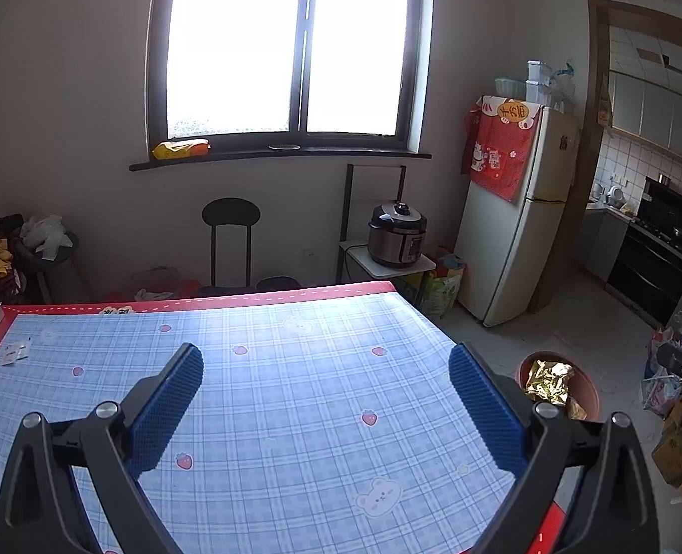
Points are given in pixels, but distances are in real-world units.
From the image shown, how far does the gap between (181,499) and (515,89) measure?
2025 mm

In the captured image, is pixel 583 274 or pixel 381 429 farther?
pixel 583 274

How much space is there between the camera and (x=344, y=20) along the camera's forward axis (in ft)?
3.91

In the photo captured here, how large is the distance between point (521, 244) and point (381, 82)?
1194mm

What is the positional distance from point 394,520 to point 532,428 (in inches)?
14.84

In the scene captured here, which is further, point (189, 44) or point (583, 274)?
point (583, 274)

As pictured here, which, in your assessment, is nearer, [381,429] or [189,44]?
[381,429]

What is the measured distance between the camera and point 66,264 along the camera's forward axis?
964mm

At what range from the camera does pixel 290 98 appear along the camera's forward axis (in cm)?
132.1

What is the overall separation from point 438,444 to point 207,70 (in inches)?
61.34

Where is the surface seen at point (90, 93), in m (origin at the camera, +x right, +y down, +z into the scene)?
(-1.012, -0.733, 0.769)

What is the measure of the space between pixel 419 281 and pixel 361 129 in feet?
3.00

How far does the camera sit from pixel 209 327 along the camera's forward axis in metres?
0.60

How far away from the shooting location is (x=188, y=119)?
1154 mm

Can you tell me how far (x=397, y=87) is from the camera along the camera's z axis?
5.073 ft

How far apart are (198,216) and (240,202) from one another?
0.900 ft

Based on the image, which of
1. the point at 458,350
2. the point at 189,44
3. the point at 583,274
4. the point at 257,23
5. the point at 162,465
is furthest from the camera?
the point at 583,274

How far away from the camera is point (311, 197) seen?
1507 mm

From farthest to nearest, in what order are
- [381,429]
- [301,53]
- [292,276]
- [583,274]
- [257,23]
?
[583,274] > [292,276] > [301,53] > [257,23] > [381,429]

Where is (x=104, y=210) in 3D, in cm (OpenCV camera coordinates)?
(-103.9, -28.1, 104.4)

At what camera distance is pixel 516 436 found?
6.7 centimetres

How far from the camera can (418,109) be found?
154.9cm

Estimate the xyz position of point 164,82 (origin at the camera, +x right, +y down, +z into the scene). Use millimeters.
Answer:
(-763, -840, 984)
